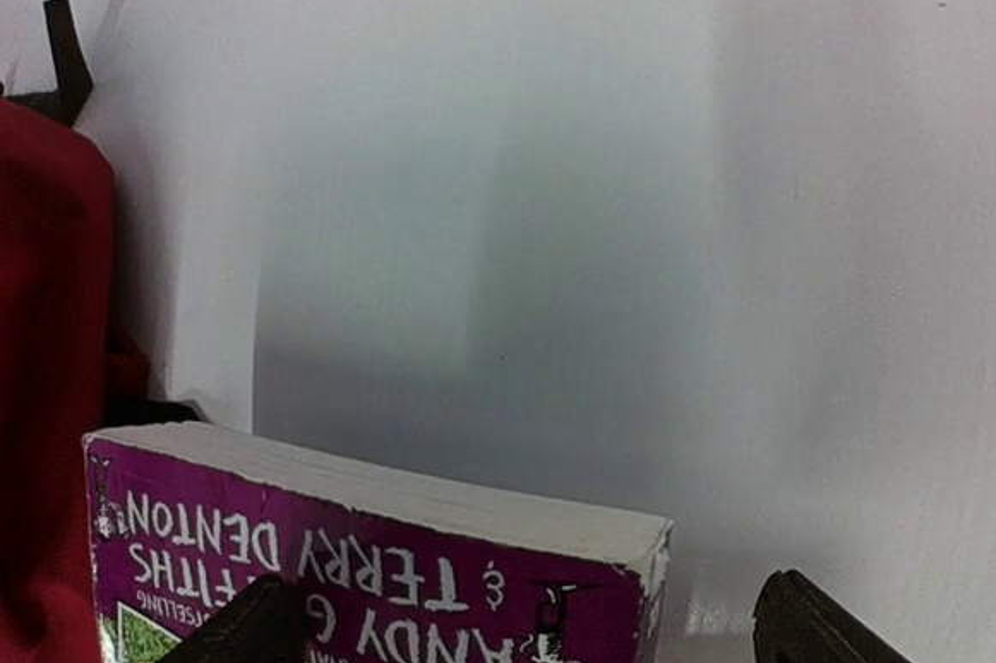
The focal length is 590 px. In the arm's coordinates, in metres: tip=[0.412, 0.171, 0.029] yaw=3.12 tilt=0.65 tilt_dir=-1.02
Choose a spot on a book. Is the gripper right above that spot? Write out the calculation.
Book: at (463, 602)
Where the gripper would land: (548, 607)
Offset right in the image ≈ -0.005 m
Offset up in the image ≈ 0.008 m
Image right, in the arm's axes = (cos(yaw), sin(yaw)) = (cos(3.12), sin(3.12)) = (-1.000, 0.022)
Image up, in the arm's axes = (-sin(yaw), cos(yaw)) = (-0.022, -1.000)
Move = offset right × image right + offset up × image up = -0.005 × (-1.000, 0.022) + 0.008 × (-0.022, -1.000) = (0.005, -0.008) m
Goal = tip + move = (0.412, 0.171) + (0.005, -0.008) = (0.417, 0.163) m
Distance to move = √(0.005² + (-0.008)²) = 0.009 m
Lined up (within 0.02 m)? 0.009 < 0.02, so yes
